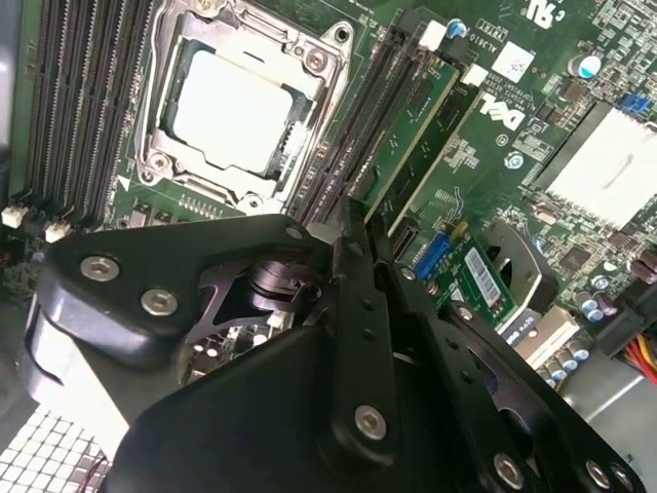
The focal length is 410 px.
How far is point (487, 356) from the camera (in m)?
0.109
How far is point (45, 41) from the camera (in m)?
0.163
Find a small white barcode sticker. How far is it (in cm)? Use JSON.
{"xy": [491, 293], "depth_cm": 15.0}
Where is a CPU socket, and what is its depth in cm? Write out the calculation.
Location: (244, 91)
Edge pixels: (147, 88), (326, 123)
Size in the image = √((326 - 147)² + (123 - 88)²) = 182 px
Physical size ≈ 7.7 cm
Depth = focal length · physical size / size in the image = 410 · 7.7 / 182 = 17.3 cm
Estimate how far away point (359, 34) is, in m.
0.159
